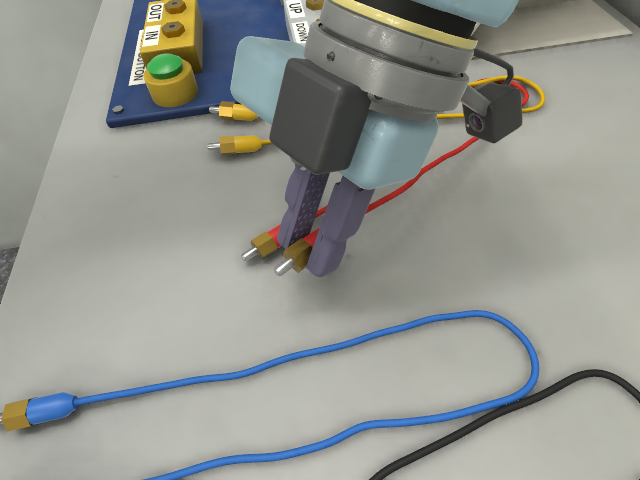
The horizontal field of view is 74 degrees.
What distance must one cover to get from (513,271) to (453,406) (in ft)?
0.330

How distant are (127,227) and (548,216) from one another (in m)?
0.310

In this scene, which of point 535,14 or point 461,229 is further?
point 535,14

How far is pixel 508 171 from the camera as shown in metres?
0.332

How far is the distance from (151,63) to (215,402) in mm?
300

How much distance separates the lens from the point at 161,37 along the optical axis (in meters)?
0.414

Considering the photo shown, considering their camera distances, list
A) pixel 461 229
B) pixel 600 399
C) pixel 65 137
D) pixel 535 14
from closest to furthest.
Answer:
pixel 600 399
pixel 461 229
pixel 65 137
pixel 535 14

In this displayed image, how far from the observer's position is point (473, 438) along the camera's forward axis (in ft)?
0.718

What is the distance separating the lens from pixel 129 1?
560mm

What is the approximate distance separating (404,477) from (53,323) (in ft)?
0.764

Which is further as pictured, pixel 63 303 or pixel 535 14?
pixel 535 14

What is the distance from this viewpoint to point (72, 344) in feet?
0.869

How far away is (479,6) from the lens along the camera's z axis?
146mm

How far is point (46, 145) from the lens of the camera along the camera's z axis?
111.2 cm

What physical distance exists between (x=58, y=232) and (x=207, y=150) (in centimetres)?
13.3

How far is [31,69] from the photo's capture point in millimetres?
954

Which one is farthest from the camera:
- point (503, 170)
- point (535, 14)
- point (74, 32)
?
point (74, 32)

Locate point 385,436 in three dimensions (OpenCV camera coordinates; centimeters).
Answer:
(3.4, 10.3, 22.2)

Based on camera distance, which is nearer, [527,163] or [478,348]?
[478,348]

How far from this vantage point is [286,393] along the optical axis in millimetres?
239

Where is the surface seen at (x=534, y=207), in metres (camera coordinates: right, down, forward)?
(0.156, -0.024, 0.309)

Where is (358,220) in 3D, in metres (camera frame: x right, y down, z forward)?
(0.020, -0.010, 0.216)

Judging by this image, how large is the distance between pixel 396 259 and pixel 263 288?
9.2cm
